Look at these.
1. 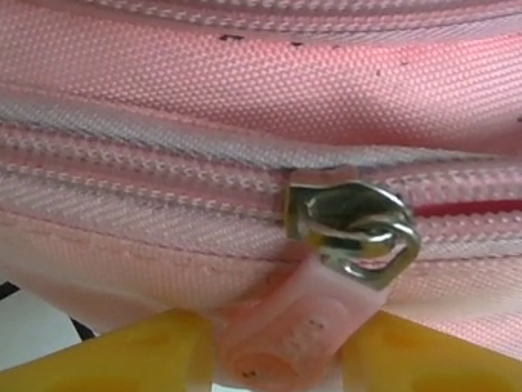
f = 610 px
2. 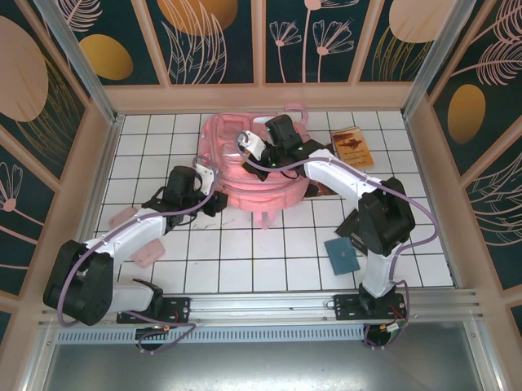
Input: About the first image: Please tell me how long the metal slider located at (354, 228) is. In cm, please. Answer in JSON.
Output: {"answer_cm": 1.6}
